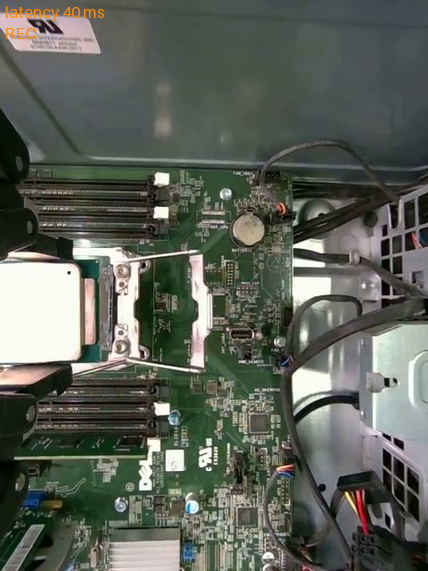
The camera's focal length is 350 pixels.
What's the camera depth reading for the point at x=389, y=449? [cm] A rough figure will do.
22 centimetres.

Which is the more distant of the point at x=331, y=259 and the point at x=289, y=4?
The point at x=331, y=259.

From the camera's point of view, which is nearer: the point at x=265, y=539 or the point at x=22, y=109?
The point at x=22, y=109.

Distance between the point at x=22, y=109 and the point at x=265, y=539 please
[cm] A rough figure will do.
28 centimetres.

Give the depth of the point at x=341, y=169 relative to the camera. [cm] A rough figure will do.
23 centimetres.

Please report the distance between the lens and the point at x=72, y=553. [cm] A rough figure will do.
21 centimetres.

